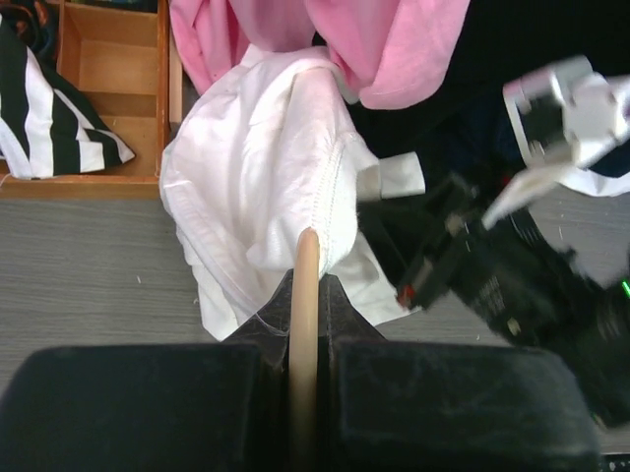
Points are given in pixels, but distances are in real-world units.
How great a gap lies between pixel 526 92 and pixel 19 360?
419mm

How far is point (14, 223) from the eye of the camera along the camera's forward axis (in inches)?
13.74

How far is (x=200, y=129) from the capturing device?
0.219 metres

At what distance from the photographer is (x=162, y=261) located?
374 mm

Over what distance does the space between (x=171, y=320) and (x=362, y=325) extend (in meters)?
0.316

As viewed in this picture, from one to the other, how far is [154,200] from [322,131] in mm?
268

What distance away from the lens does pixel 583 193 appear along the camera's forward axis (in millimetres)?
520

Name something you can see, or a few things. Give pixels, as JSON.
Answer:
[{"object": "wooden hanger", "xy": [306, 258]}]

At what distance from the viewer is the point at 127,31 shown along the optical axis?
38.5cm

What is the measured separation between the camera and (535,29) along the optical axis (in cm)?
25.1

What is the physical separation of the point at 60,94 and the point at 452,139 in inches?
14.67

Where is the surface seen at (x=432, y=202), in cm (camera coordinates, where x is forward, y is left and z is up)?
(21.6, -6.6, 2.0)

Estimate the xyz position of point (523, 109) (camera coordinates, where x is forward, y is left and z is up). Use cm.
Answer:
(16.5, -9.0, 5.5)

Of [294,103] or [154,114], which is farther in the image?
[154,114]

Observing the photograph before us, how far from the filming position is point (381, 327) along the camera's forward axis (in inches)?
16.34

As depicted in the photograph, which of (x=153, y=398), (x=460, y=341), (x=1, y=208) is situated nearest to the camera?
(x=153, y=398)

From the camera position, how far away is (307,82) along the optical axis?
0.195 metres

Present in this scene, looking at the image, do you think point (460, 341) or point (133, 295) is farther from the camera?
point (460, 341)
